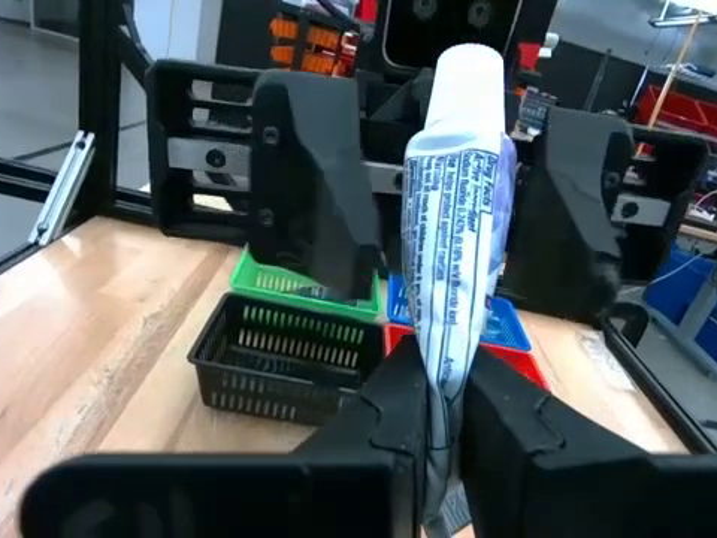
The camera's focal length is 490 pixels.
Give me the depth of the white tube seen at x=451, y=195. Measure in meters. The white tube seen at x=451, y=195 sits about 0.092m away.
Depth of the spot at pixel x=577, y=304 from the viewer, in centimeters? I'd estimate 9.7cm.
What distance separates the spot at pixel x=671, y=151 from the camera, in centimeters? I'd say 16.5cm.
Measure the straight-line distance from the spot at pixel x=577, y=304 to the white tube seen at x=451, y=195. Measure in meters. That's roughly 0.035m.
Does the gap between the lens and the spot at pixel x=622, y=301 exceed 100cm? nope
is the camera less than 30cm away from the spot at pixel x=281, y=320 nope
